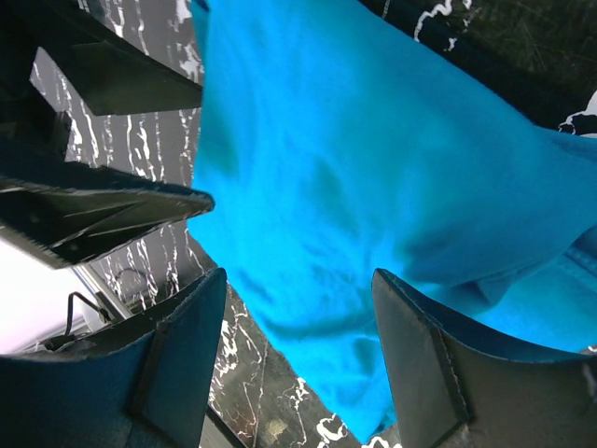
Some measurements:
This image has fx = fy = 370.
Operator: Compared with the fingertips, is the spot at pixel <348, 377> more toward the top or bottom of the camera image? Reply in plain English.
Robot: The spot at pixel <348, 377> is nearer the bottom of the camera image than the fingertips.
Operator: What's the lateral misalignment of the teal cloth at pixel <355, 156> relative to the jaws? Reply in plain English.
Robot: Seen from the wrist camera, the teal cloth at pixel <355, 156> is offset from the fingertips by 2.4 cm to the right.
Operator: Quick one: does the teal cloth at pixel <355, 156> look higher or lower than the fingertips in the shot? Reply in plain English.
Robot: The teal cloth at pixel <355, 156> is higher in the shot.
